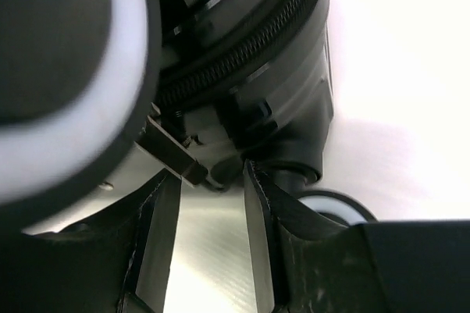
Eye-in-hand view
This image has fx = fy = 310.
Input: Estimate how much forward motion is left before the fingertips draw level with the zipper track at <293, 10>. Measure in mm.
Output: 15 mm
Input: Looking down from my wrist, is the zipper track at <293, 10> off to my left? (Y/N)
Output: N
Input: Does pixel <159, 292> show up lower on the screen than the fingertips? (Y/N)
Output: Y
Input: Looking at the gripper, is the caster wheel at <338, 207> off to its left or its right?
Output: Right
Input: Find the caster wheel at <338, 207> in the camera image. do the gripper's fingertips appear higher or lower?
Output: Higher
